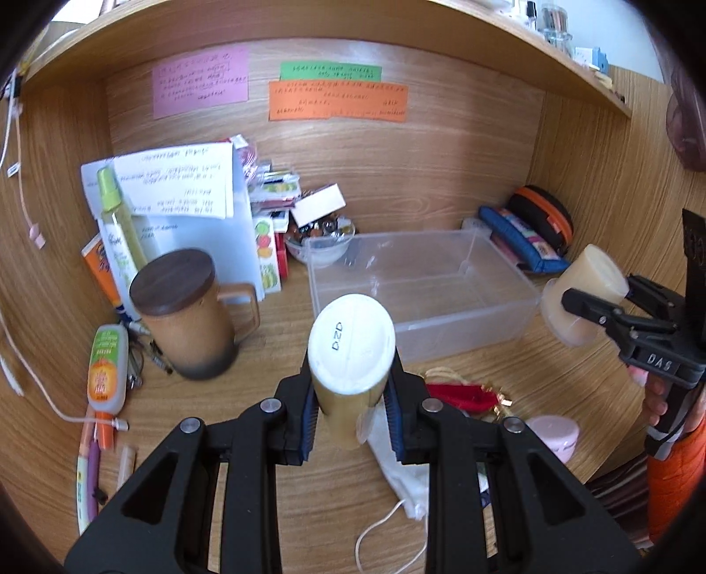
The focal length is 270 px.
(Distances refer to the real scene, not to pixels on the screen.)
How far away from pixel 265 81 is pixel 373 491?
1.587ft

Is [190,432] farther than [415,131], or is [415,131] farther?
[415,131]

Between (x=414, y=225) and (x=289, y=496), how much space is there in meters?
0.469

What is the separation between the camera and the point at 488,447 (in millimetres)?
61

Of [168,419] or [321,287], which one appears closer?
[168,419]

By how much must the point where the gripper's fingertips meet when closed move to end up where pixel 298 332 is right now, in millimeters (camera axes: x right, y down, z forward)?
(-65, 20, 182)

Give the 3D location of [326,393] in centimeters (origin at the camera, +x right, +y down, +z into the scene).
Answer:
(-0.8, 3.3, 7.7)

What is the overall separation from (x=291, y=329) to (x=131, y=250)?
0.706 ft

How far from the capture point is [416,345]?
0.255 m

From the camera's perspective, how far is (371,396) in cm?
7.9

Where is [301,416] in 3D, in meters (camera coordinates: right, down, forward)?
(-0.016, 0.039, 0.074)

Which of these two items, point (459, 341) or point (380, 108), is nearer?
point (459, 341)

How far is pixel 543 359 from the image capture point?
11.18 inches

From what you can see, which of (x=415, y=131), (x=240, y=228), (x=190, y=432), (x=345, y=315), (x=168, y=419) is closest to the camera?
(x=190, y=432)

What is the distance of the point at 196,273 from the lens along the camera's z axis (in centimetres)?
20.7

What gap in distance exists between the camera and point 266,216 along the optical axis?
304 mm

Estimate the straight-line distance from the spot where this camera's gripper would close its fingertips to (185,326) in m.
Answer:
0.158

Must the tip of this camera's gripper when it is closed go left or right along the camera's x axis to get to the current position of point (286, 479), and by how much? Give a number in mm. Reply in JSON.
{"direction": "left", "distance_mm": 56}

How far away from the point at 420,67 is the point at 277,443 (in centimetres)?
47.0

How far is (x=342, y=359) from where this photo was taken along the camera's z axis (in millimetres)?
78

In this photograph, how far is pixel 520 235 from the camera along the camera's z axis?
0.412 metres

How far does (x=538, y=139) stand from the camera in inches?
16.23

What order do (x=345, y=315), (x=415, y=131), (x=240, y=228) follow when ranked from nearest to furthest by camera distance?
1. (x=345, y=315)
2. (x=240, y=228)
3. (x=415, y=131)

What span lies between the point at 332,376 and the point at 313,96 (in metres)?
0.384

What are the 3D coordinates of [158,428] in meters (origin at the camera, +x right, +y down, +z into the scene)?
(-0.198, 0.145, 0.194)

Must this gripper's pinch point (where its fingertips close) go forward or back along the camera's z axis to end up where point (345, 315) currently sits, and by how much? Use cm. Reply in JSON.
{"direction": "back", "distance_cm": 4.3}

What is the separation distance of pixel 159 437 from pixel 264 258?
0.248 m
